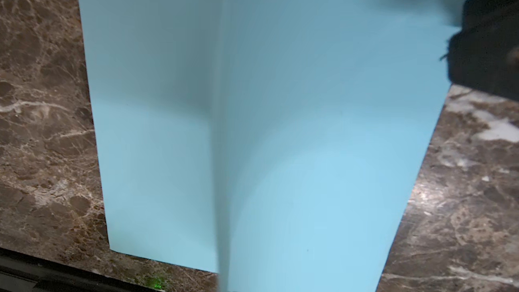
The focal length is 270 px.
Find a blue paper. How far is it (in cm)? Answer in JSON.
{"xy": [265, 37], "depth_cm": 13.4}
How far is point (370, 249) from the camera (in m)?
0.167
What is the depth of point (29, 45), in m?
0.159
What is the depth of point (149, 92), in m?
0.155
